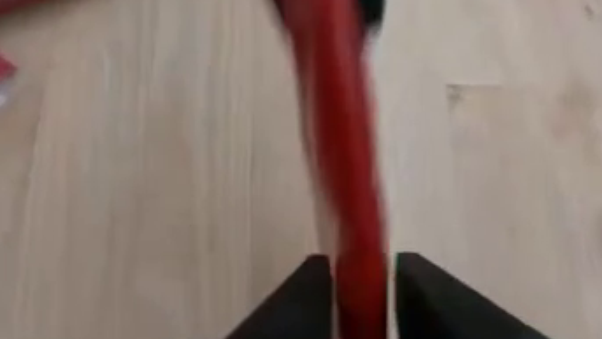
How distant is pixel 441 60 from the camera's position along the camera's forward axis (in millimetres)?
277

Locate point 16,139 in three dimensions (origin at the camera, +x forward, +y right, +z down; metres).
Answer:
(0.238, -0.119, -0.012)

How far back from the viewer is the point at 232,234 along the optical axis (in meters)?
0.232

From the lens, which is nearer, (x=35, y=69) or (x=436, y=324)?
(x=436, y=324)

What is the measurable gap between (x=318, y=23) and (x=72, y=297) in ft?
0.577

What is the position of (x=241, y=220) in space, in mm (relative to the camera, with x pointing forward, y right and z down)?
(235, -24, 21)

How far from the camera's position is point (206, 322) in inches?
8.55

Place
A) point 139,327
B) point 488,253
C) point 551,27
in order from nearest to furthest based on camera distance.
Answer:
point 139,327 → point 488,253 → point 551,27

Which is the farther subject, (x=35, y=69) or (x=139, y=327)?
(x=35, y=69)

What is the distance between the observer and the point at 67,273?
0.219 m

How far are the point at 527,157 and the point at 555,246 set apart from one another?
4.3 centimetres

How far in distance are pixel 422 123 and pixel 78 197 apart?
0.501ft

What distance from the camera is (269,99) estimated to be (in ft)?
0.847

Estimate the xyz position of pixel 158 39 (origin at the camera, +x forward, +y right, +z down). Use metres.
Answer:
(0.264, -0.066, -0.060)

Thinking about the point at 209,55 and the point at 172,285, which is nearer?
the point at 172,285

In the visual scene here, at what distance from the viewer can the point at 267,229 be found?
234 mm

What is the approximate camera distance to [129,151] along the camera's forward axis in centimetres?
24.1

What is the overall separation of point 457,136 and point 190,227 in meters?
0.126

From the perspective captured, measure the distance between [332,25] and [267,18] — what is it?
0.202 m

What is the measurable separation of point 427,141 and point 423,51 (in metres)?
0.049

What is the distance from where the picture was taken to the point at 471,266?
0.780 ft

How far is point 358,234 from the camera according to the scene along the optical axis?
0.089 meters

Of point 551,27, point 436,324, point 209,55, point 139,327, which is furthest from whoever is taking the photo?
point 551,27
